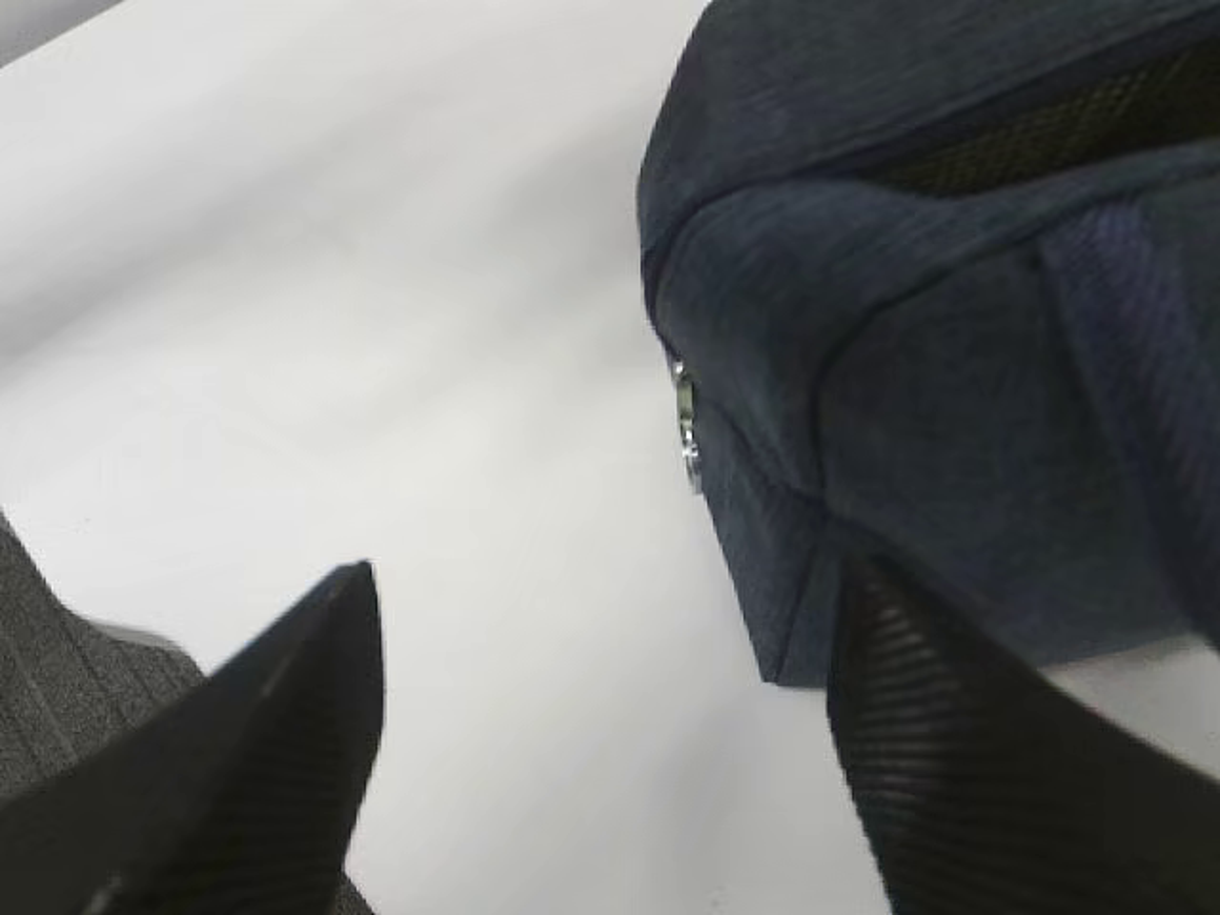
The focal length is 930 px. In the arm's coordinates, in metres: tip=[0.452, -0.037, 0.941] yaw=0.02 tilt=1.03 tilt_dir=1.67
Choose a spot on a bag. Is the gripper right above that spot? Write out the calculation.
Bag: pixel (896, 220)
Spot straight below the gripper: (683, 873)
Gap right in the picture ≈ 0.053 m
Gap up in the picture ≈ 0.076 m
Picture right, in the arm's axes = (cos(yaw), sin(yaw)) = (cos(0.02), sin(0.02)) = (1.000, 0.020)
Picture up, in the arm's axes = (-sin(yaw), cos(yaw)) = (-0.020, 1.000)
Move = gap right · picture right + gap up · picture up = 0.053 · (1.000, 0.020) + 0.076 · (-0.020, 1.000) = (0.051, 0.077) m
New position = tip + move = (0.452, -0.037) + (0.051, 0.077) = (0.503, 0.040) m
Length of the move = √(0.051² + 0.077²) = 0.092 m
Lined up (within 0.02 m)? 0.092 ≥ 0.02, so no
